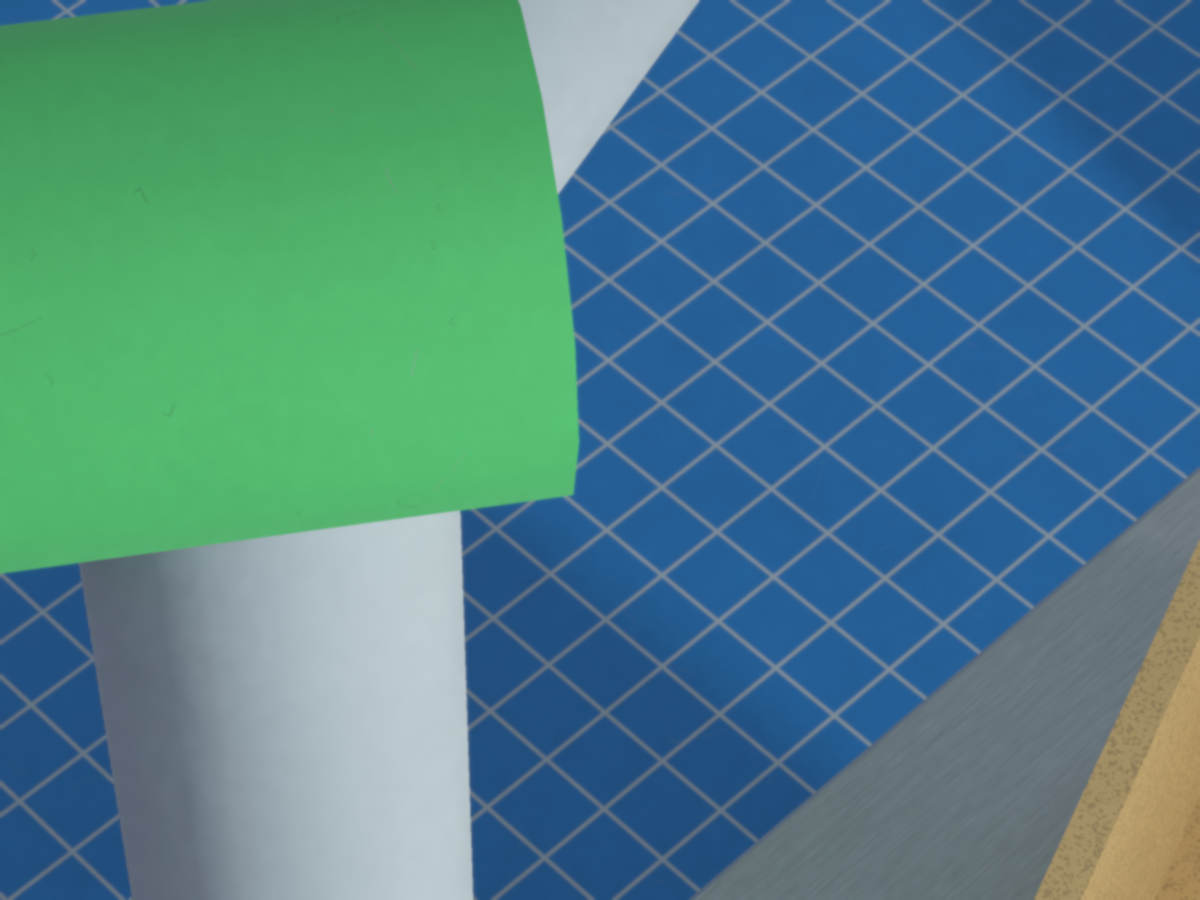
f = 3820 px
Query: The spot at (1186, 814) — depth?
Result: 44.5 inches.
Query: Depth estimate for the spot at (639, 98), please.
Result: 88.9 inches.
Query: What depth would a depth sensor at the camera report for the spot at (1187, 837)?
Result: 44.9 inches.
